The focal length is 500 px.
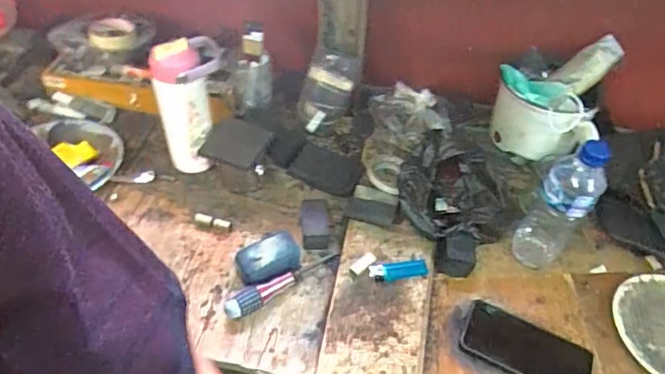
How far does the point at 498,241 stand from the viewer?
772 mm

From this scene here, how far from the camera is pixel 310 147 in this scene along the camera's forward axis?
0.879 m

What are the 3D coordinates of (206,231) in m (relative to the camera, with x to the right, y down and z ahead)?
(-0.189, 0.067, 0.758)

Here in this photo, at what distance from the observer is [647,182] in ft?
2.474

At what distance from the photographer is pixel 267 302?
0.667 metres

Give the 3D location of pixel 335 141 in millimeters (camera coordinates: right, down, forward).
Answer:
(6, -80, 884)

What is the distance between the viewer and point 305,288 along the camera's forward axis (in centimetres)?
71.0

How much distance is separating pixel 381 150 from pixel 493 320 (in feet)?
1.052

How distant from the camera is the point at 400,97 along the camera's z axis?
2.731 feet

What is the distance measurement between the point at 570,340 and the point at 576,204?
18.7 cm

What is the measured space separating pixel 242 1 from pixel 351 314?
1.803 feet

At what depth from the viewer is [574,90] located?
2.715ft

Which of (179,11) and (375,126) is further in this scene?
(179,11)

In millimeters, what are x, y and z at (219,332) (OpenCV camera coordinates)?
(-147, 189, 659)

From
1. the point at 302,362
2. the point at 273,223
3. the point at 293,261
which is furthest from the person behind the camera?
the point at 273,223

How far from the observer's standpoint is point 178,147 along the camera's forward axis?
79.0 centimetres

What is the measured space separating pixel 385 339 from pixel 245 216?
288mm

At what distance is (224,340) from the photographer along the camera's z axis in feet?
2.140

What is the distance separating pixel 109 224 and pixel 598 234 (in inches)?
29.34

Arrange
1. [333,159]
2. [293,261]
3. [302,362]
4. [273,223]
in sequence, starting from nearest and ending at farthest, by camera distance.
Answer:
[302,362] → [293,261] → [273,223] → [333,159]

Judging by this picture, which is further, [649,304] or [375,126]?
[375,126]

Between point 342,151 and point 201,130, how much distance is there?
9.51 inches

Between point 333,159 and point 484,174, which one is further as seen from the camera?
point 333,159
